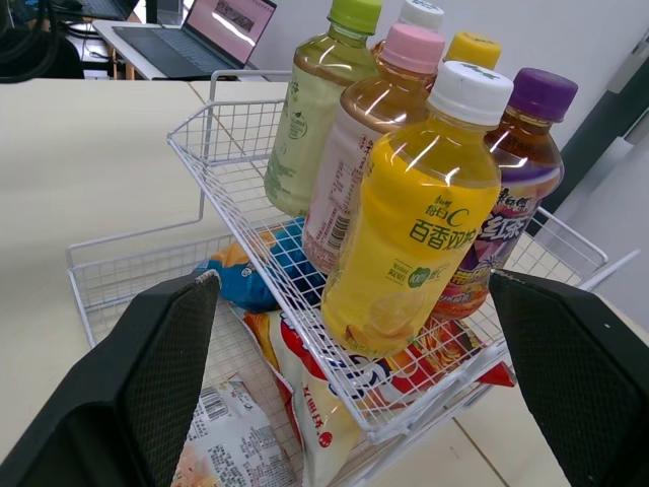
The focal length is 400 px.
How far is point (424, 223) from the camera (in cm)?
16.8
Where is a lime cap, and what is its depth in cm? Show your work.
Location: (357, 15)
Edge pixels: (329, 17), (378, 17)
Size in the image = 378 - 329 = 49 px
Actual size: about 3.0 cm
Depth = focal length * actual size / size in the image = 400 * 3.0 / 49 = 24.5 cm
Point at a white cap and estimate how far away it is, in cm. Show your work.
Location: (472, 93)
Edge pixels: (436, 80), (505, 106)
Size in the image = sqrt((505 - 436)^2 + (106 - 80)^2) = 74 px
Actual size: about 2.9 cm
Depth = focal length * actual size / size in the image = 400 * 2.9 / 74 = 15.7 cm
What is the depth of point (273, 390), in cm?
33.0
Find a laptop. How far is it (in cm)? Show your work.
Location: (219, 35)
Edge pixels: (139, 52), (268, 23)
Size in the image = sqrt((268 - 139)^2 + (52 - 23)^2) = 132 px
Actual size: about 31.7 cm
Depth = focal length * actual size / size in the image = 400 * 31.7 / 132 = 96.1 cm
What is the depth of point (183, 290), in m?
0.080
